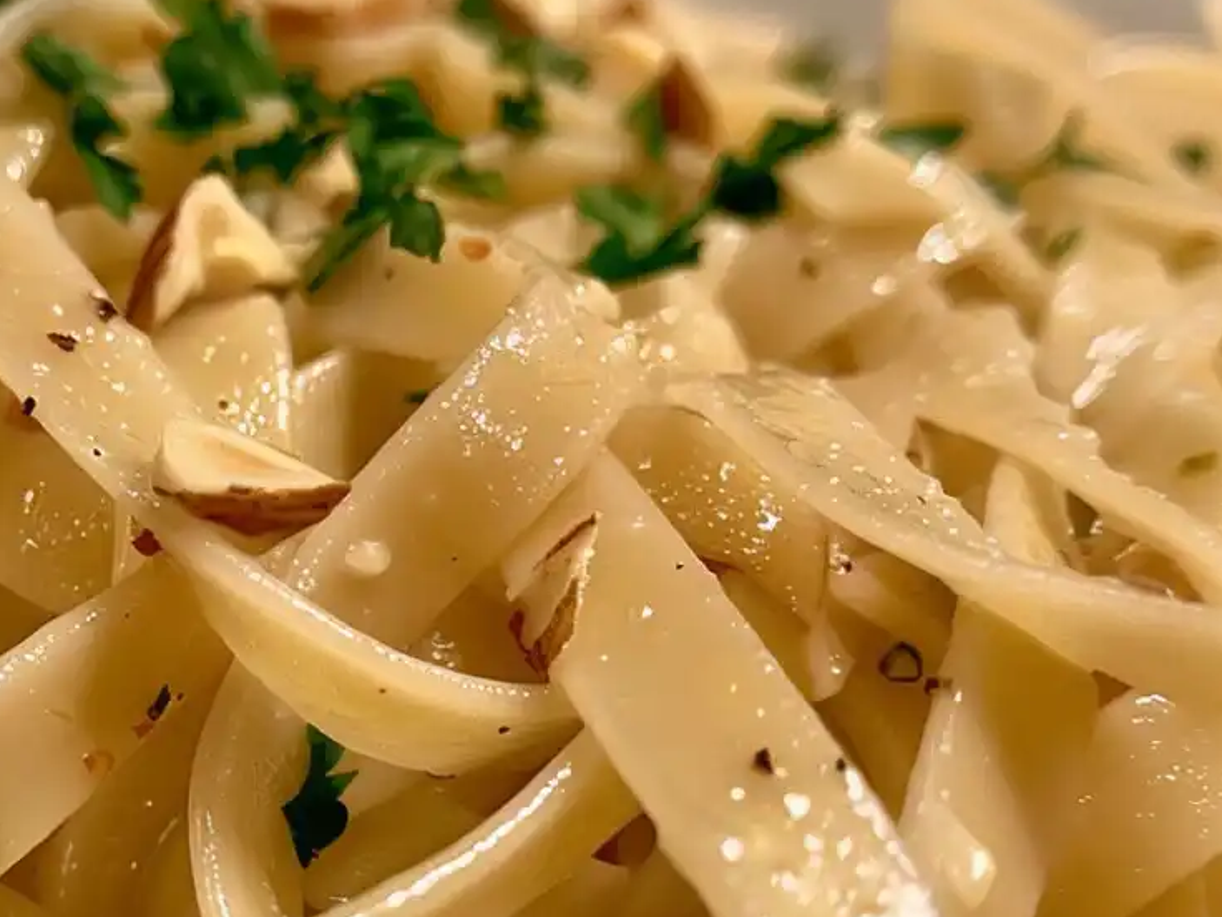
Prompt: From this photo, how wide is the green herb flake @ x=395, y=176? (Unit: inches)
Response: 0.3 inches

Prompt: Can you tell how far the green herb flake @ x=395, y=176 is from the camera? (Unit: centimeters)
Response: 15.1 centimeters

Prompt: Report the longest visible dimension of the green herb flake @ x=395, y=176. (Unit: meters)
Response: 0.012 meters

